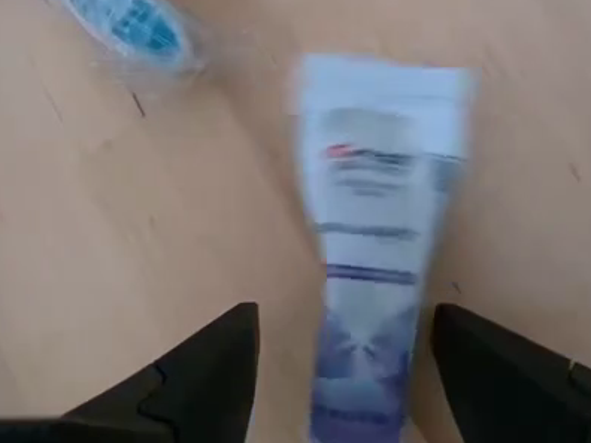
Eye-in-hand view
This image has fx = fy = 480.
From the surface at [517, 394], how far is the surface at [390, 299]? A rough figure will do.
They're about 3 cm apart.

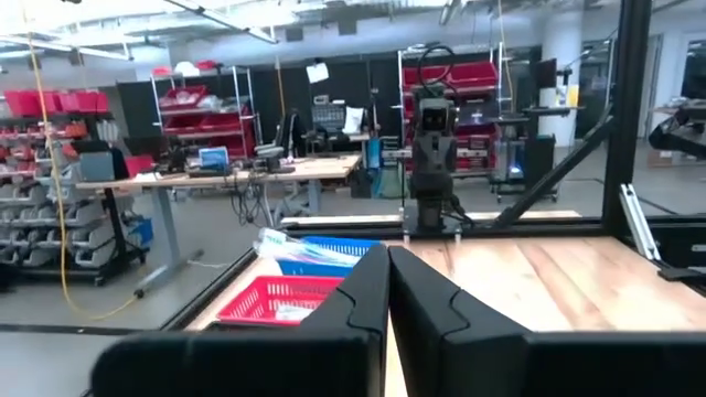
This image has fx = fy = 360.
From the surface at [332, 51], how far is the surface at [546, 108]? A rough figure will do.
They're about 261 cm apart.

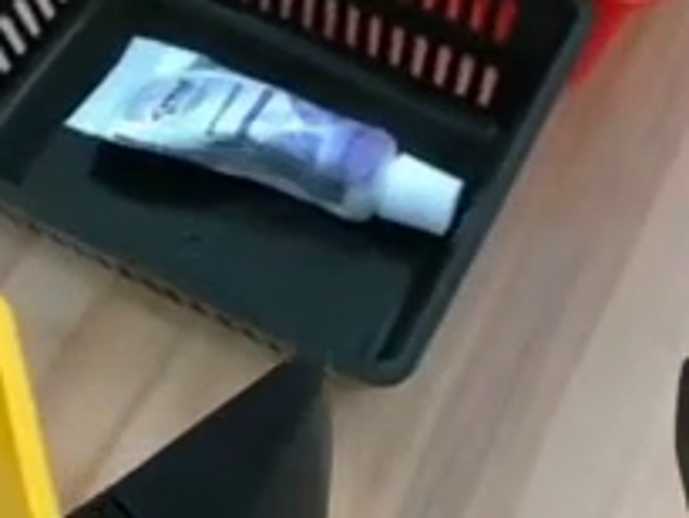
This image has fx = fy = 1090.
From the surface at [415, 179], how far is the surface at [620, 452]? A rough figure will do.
They're about 8 cm apart.

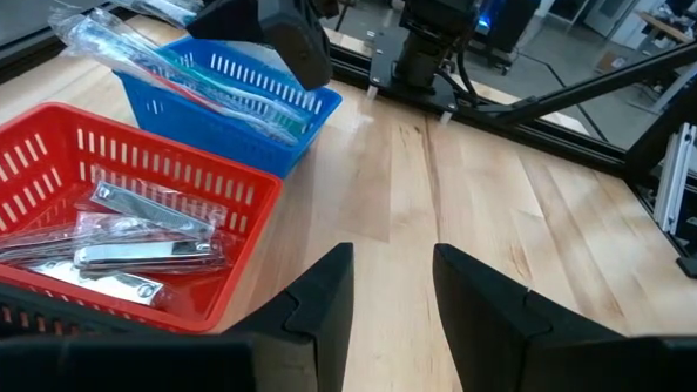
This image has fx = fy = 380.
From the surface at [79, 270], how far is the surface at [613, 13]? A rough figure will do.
They're about 529 cm apart.

